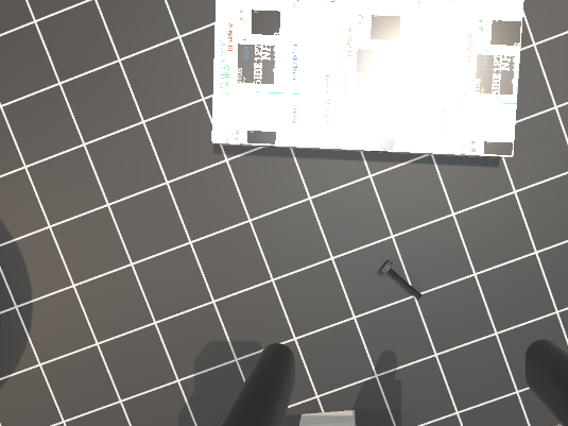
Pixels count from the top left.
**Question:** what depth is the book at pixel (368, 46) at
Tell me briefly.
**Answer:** Depth: 31.5 centimeters.

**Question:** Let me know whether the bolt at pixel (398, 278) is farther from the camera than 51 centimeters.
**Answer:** No

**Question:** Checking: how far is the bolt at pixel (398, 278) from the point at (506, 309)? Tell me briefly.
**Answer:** They're about 9.0 centimeters apart.

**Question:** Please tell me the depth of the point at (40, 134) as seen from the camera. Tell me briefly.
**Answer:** Estimated at 38.7 centimeters.

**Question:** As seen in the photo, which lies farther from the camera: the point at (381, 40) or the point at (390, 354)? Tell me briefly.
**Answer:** The point at (390, 354) is further.

